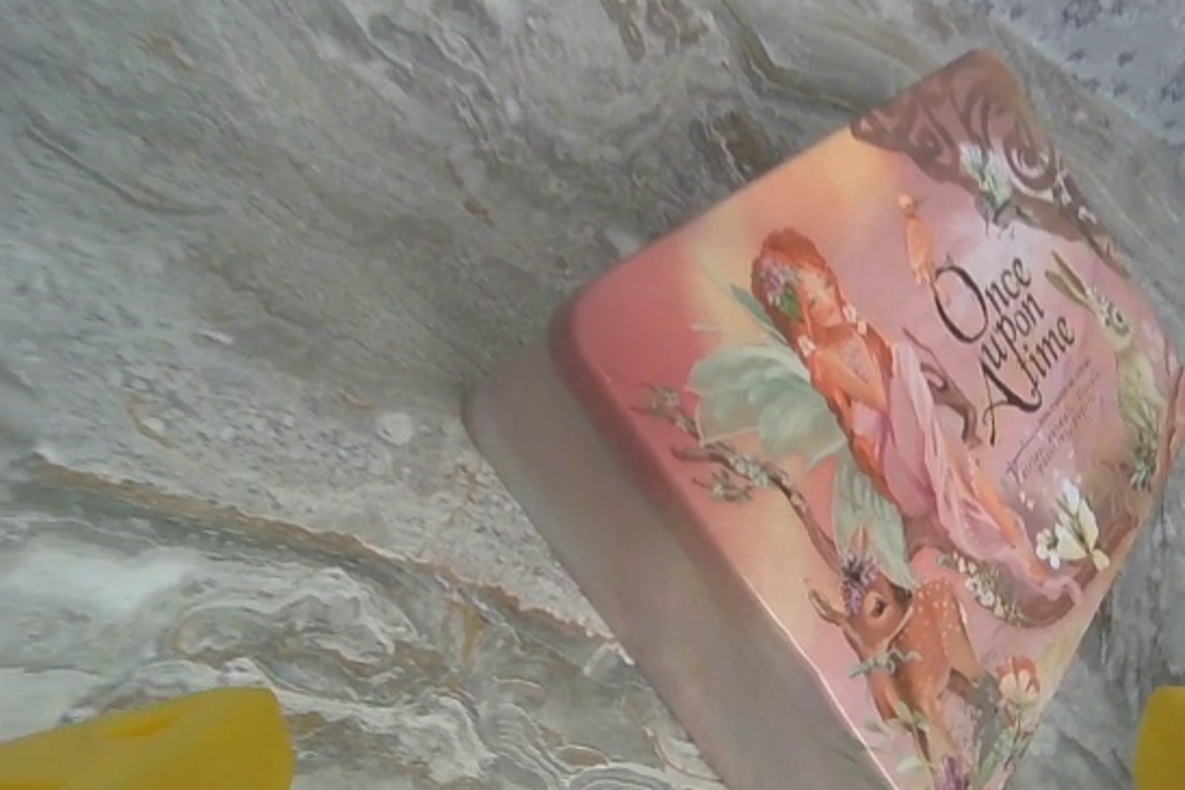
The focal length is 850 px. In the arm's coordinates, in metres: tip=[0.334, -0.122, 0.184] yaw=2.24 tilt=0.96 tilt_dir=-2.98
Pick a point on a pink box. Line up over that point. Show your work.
Pink box: pixel (861, 440)
Where the gripper would land: (351, 731)
Offset right in the picture: about 0.106 m
Offset up in the picture: about 0.076 m
Picture right, in the arm's axes = (cos(yaw), sin(yaw)) = (cos(2.24), sin(2.24)) = (-0.620, 0.784)
Picture up, in the arm's axes = (-sin(yaw), cos(yaw)) = (-0.784, -0.620)
Move = offset right * picture right + offset up * picture up = 0.106 * (-0.620, 0.784) + 0.076 * (-0.784, -0.620) = (-0.125, 0.036) m
Target = tip + move = (0.334, -0.122) + (-0.125, 0.036) = (0.209, -0.086) m
Distance to move = sqrt((-0.125)^2 + 0.036^2) = 0.130 m
Lined up to begin with (within 0.02 m)? 0.130 >= 0.02, so no
